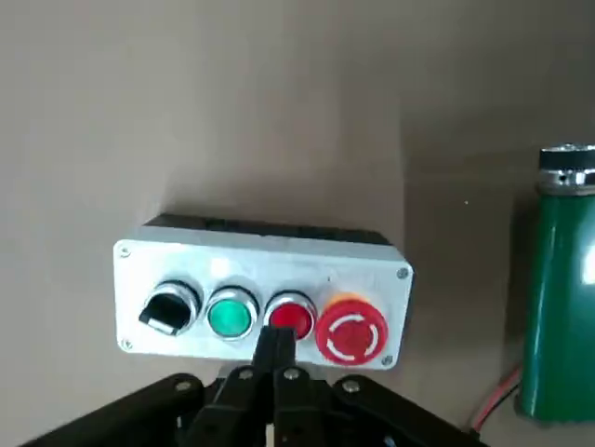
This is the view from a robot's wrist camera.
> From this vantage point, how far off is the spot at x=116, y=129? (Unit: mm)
Around 245 millimetres.
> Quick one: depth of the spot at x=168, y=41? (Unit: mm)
Around 232 millimetres.
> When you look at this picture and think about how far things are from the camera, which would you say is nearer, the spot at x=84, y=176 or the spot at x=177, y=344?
The spot at x=177, y=344.
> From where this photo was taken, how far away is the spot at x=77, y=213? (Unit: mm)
Around 259 millimetres.
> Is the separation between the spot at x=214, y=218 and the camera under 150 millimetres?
No.
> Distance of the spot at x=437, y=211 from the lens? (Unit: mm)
Around 266 millimetres.
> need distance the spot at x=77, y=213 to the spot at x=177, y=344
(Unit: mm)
Around 128 millimetres.
